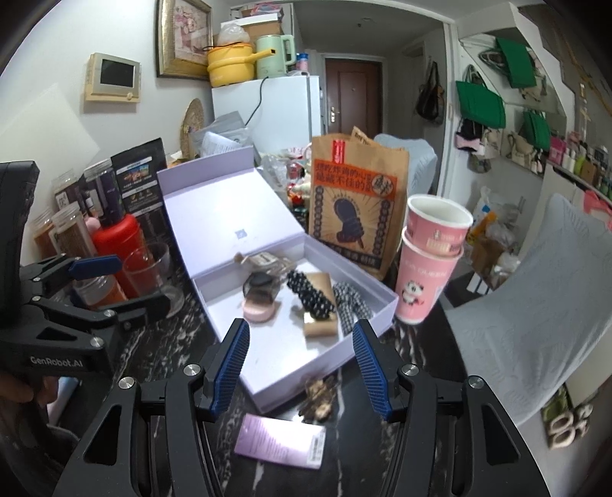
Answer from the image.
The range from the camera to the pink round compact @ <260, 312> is 0.332m.
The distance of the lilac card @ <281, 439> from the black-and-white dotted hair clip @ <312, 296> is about 0.179m.
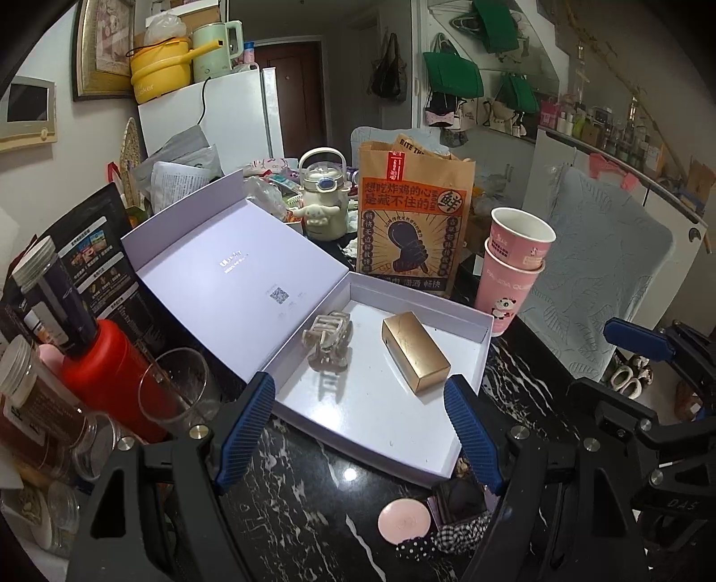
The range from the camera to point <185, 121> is 0.640m.
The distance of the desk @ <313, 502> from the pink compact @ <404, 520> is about 0.094m.
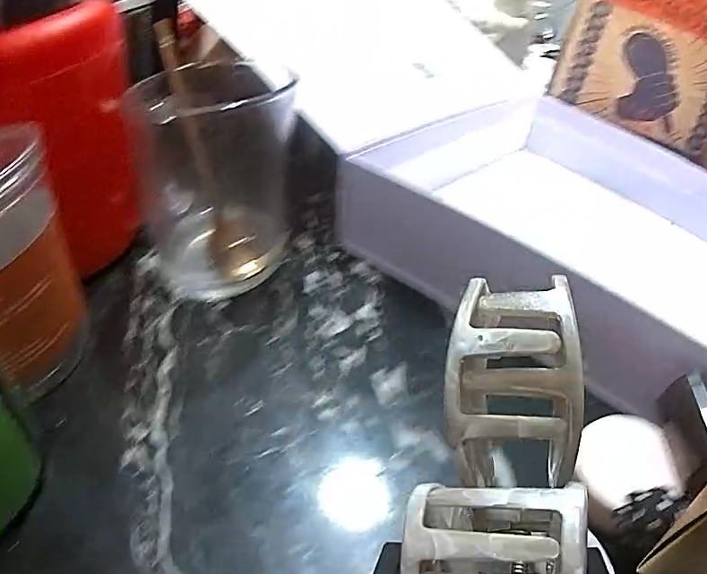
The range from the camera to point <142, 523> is 0.192m.
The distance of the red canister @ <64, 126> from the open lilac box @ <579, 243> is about 0.318m.
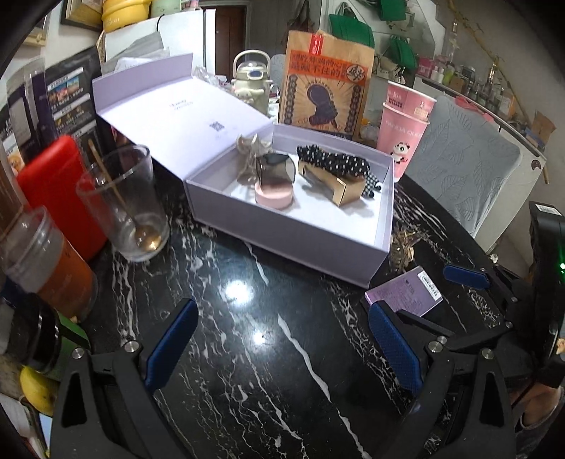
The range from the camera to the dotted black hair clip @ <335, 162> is 0.261m.
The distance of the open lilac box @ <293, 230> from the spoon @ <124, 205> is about 0.159m.
